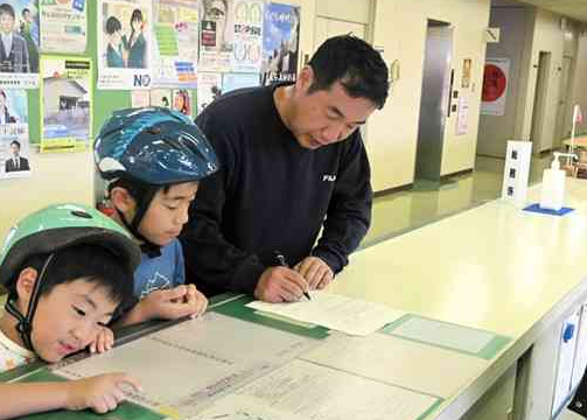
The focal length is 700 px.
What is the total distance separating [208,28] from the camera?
5.35 meters

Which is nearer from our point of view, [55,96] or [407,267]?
[407,267]

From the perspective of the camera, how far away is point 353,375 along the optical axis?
1254mm

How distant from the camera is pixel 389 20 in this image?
7606mm

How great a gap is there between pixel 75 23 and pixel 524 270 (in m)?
3.35

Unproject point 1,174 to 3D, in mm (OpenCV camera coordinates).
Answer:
(-1682, -204, 4185)

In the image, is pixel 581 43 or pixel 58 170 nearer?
pixel 58 170

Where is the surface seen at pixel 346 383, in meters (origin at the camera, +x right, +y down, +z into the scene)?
(0.09, 0.31, 1.22)

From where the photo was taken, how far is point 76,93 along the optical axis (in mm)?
4485

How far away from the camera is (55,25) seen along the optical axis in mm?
4302

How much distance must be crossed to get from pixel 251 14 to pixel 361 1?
6.32 ft

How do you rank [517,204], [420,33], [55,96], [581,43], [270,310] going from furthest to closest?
[581,43]
[420,33]
[55,96]
[517,204]
[270,310]

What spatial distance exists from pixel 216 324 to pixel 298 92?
0.63m

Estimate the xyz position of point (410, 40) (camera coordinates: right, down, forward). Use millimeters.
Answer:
(1355, -1968, 8051)

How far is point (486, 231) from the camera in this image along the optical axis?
264 centimetres

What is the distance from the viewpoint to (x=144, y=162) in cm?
142

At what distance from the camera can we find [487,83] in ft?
40.9

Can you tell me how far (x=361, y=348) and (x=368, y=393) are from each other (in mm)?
208

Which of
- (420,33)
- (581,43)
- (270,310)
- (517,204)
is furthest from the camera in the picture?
(581,43)

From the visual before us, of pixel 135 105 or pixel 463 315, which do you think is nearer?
pixel 463 315

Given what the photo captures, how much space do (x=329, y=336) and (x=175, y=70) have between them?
401 cm

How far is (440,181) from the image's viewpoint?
9.51m

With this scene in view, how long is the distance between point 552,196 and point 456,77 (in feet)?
21.8
